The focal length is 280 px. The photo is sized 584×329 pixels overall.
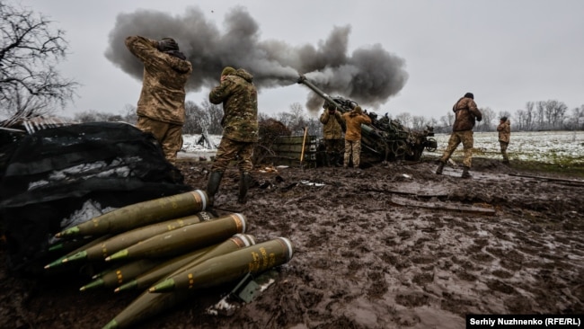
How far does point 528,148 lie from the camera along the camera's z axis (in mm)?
18375

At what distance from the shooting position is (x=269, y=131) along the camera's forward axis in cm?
956

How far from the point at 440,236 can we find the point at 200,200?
2.35m

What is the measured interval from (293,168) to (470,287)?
706cm

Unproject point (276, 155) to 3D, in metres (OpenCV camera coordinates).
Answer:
(-0.53, -0.32, 9.48)

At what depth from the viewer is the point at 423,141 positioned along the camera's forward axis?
37.0ft

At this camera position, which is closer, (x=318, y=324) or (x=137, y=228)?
(x=318, y=324)

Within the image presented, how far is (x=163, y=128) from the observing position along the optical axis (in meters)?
3.63

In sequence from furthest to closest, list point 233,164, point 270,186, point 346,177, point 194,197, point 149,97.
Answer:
point 233,164 > point 346,177 > point 270,186 > point 149,97 > point 194,197

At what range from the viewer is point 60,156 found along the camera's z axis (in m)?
2.14

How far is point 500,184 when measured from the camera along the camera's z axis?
5.87 m

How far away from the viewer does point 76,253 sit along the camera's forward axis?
1.68 metres

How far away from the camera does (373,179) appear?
663cm

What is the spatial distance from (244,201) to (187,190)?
66.9 inches

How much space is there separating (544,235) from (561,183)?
14.6ft

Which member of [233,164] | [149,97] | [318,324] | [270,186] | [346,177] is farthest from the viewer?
[233,164]

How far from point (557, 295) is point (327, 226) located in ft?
6.28

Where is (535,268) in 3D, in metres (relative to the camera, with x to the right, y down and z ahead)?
(1.84, 0.79, 2.12)

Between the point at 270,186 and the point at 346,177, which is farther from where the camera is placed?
the point at 346,177

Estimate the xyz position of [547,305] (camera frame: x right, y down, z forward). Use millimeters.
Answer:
(1511, 831, 1652)

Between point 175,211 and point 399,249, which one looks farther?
point 399,249

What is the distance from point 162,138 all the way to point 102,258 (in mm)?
2299

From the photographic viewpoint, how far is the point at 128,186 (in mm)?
2094
